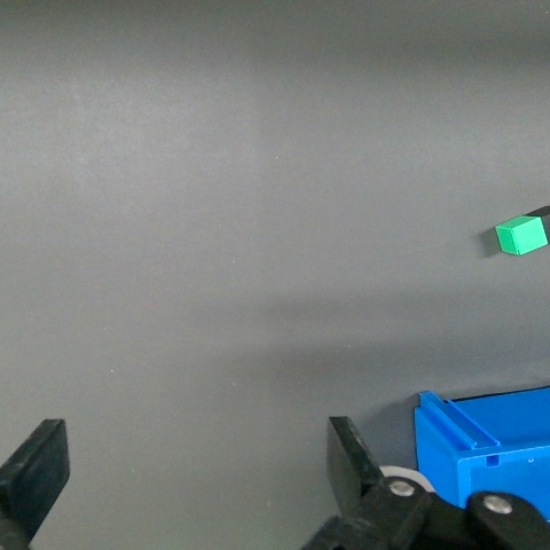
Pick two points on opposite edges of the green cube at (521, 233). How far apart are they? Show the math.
Real span ≈ 4.2 cm
Opposite edges: (516, 218), (527, 252)
Span in the image = √((527 - 516)² + (252 - 218)²) = 36 px
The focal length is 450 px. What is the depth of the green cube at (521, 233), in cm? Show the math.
Depth = focal length × real span / span in the image = 450 × 4.2 / 36 = 52.5 cm
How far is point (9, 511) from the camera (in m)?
0.11
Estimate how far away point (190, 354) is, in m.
0.57
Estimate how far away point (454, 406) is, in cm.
54.2
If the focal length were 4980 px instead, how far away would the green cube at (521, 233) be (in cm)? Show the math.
Depth = focal length × real span / span in the image = 4980 × 4.2 / 36 = 581.0 cm
